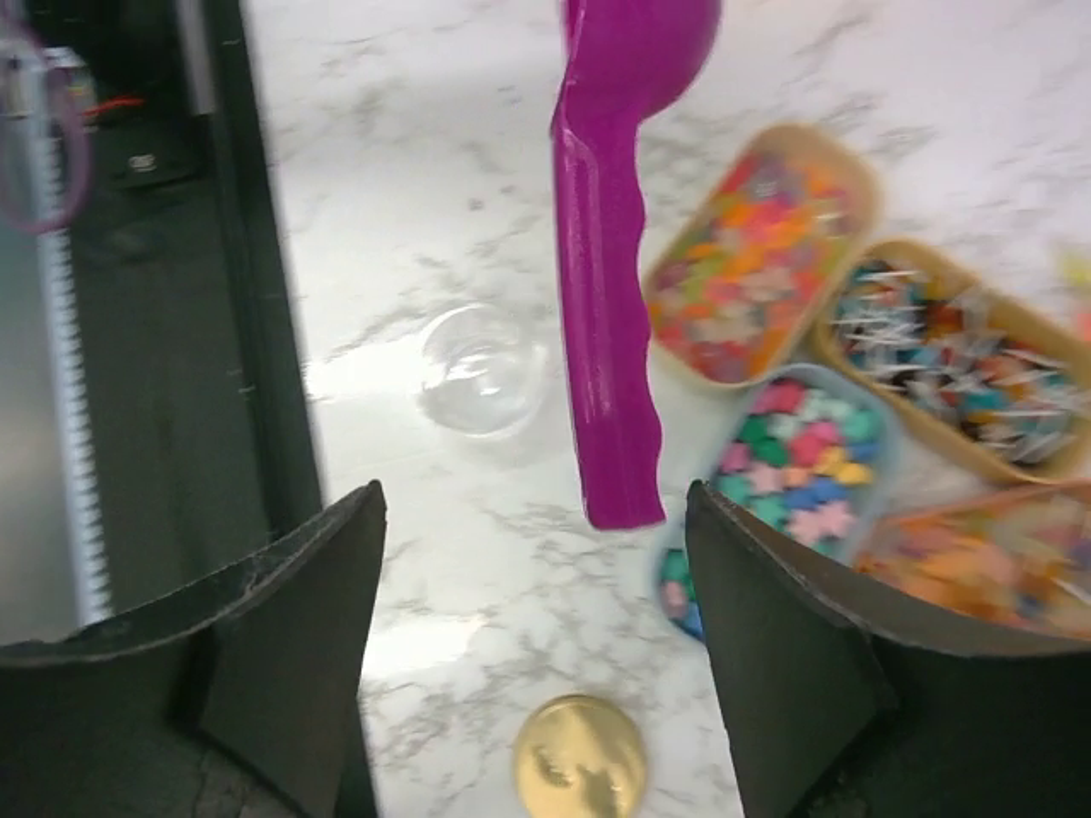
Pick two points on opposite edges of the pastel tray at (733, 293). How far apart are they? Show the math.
True size ≈ 10.4 cm
Opposite edges: (698, 210), (820, 306)
Size in the image = √((820 − 698)² + (306 − 210)²) = 155 px
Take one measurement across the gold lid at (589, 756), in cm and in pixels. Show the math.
True size ≈ 8.1 cm
Opposite edges: (515, 756), (645, 756)
Size in the image = 645 − 515 = 130 px
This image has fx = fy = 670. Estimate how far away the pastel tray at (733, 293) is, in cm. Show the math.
Distance from the camera = focal length × true size / size in the image = 670 × 10.4 / 155 = 45.0 cm
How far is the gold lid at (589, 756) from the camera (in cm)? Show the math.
Distance from the camera = focal length × true size / size in the image = 670 × 8.1 / 130 = 41.7 cm
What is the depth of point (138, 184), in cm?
47.3
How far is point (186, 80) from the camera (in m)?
0.489
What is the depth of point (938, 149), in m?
0.489
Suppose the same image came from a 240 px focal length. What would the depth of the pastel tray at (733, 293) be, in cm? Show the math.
Distance from the camera = focal length × true size / size in the image = 240 × 10.4 / 155 = 16.1 cm
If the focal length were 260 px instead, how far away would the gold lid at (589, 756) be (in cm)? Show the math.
Distance from the camera = focal length × true size / size in the image = 260 × 8.1 / 130 = 16.2 cm
